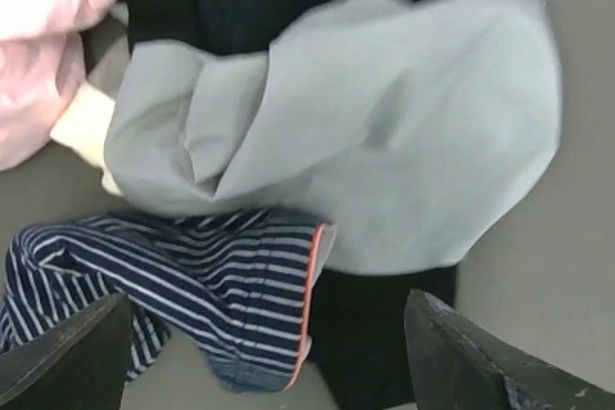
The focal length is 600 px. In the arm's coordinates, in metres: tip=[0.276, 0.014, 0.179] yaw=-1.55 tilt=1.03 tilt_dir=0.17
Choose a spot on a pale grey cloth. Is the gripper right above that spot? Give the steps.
Pale grey cloth: at (398, 120)
Going straight down, the gripper lands at: (343, 312)
Error right in the image ≈ 0.031 m
Error up in the image ≈ 0.082 m
Image right, in the arm's axes = (cos(yaw), sin(yaw)) = (cos(-1.55), sin(-1.55)) = (0.021, -1.000)
Image up, in the arm's axes = (-sin(yaw), cos(yaw)) = (1.000, 0.021)
Move = error right × image right + error up × image up = 0.031 × (0.021, -1.000) + 0.082 × (1.000, 0.021) = (0.083, -0.029) m
Goal = tip + move = (0.276, 0.014) + (0.083, -0.029) = (0.359, -0.015) m
Length of the move = √(0.083² + (-0.029)²) = 0.088 m
Lined up (within 0.02 m)? 0.088 ≥ 0.02, so no
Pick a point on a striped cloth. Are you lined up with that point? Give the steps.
Striped cloth: at (221, 277)
Going straight down, the gripper lands at: (343, 312)
Error right in the image ≈ -0.043 m
Error up in the image ≈ 0.014 m
Image right, in the arm's axes = (cos(yaw), sin(yaw)) = (cos(-1.55), sin(-1.55)) = (0.021, -1.000)
Image up, in the arm's axes = (-sin(yaw), cos(yaw)) = (1.000, 0.021)
Move = error right × image right + error up × image up = -0.043 × (0.021, -1.000) + 0.014 × (1.000, 0.021) = (0.013, 0.043) m
Goal = tip + move = (0.276, 0.014) + (0.013, 0.043) = (0.289, 0.057) m
Length of the move = √(0.013² + 0.043²) = 0.045 m
Lined up (within 0.02 m)? 0.045 ≥ 0.02, so no
